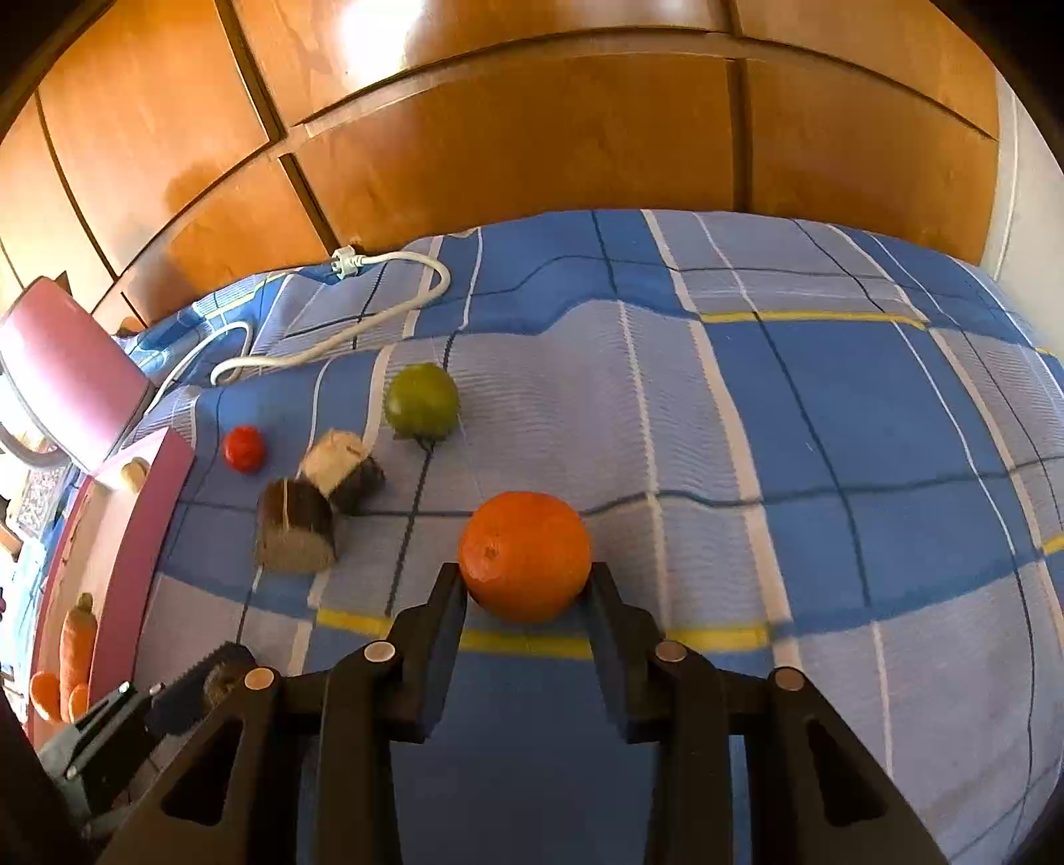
If crop_x is updated from the small red tomato located at 245,446's center x to the round green fruit located at 423,394's center x, does the crop move toward the left or right?
right
To stack the small red tomato located at 245,446 on top of the orange located at 526,545, which way across the picture must the small red tomato located at 245,446 be moved, left or right?
right
Is it true that the round green fruit located at 423,394 is closer to the camera than the orange located at 526,545?
no
